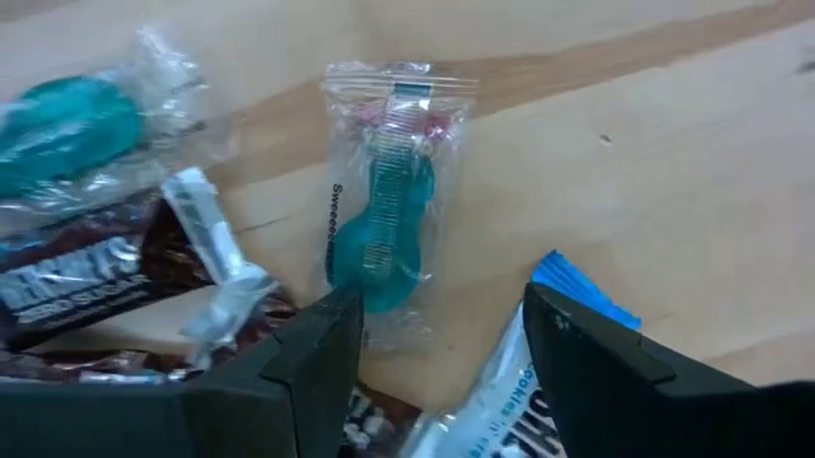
To line the gripper up with the teal-green candy at <74, 121> in its own frame, it must move 47 mm up.
From the hand's current position, the teal-green candy at <74, 121> is to the left.
